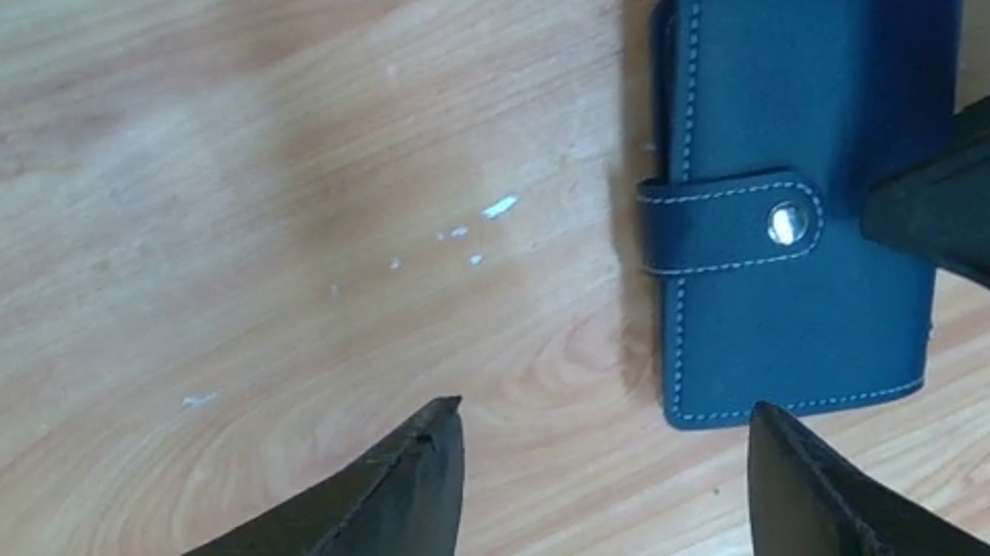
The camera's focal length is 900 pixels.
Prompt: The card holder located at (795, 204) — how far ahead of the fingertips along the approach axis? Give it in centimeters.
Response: The card holder located at (795, 204): 6.7cm.

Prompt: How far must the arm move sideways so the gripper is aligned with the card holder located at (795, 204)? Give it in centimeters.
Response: For the card holder located at (795, 204): 4.3cm to the right.

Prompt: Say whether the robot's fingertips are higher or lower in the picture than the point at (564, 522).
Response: In the picture, the robot's fingertips appear higher than the point at (564, 522).

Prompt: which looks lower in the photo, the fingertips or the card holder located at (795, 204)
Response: In the photo, the fingertips appear lower than the card holder located at (795, 204).

